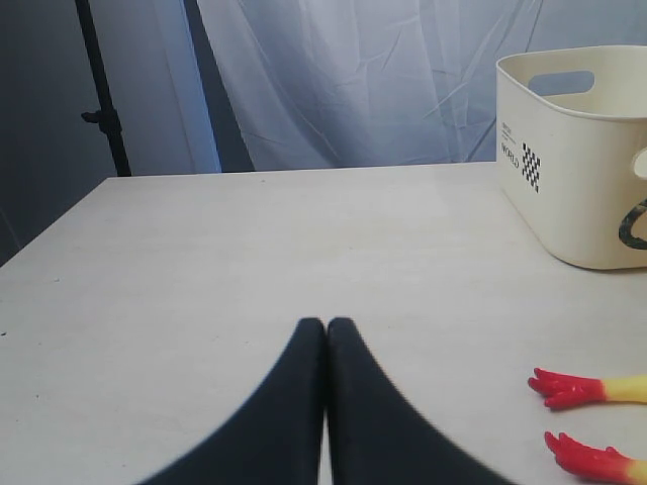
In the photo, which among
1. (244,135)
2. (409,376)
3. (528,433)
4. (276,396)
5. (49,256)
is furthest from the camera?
(244,135)

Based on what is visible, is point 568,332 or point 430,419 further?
point 568,332

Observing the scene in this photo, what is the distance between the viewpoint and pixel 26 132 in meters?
1.174

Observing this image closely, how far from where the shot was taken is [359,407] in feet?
0.258

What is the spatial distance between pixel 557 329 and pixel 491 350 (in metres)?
0.058

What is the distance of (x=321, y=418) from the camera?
0.314 feet

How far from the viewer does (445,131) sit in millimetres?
866

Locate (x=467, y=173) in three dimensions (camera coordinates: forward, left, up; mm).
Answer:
(659, -193, 62)

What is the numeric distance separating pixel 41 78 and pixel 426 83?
820mm

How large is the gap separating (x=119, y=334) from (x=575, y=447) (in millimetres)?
359

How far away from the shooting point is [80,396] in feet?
1.253

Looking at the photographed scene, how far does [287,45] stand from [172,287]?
54.4 centimetres

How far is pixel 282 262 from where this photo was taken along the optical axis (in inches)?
20.39

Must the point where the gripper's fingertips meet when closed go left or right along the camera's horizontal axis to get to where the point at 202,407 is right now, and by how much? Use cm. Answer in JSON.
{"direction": "left", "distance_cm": 8.7}

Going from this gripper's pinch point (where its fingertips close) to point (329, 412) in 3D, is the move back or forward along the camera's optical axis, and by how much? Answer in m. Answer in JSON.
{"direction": "back", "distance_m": 0.021}

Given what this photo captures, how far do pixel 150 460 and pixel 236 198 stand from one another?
383mm

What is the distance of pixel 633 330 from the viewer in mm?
384

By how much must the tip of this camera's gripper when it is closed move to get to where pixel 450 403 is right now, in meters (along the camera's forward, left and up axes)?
(0.222, -0.086, -0.094)

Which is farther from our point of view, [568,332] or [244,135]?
[244,135]

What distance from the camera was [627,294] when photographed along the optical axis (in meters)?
0.421

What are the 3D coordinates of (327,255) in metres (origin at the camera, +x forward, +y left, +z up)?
(0.521, -0.006, -0.037)

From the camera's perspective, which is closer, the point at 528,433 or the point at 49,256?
the point at 528,433

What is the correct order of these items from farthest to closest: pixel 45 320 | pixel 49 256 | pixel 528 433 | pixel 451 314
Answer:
pixel 49 256 > pixel 45 320 > pixel 451 314 > pixel 528 433

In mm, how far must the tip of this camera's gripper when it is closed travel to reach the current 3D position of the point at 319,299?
339

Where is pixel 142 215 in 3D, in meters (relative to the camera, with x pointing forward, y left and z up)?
(0.646, 0.232, 0.005)

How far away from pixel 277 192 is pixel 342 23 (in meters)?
0.333

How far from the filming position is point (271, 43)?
2.940ft
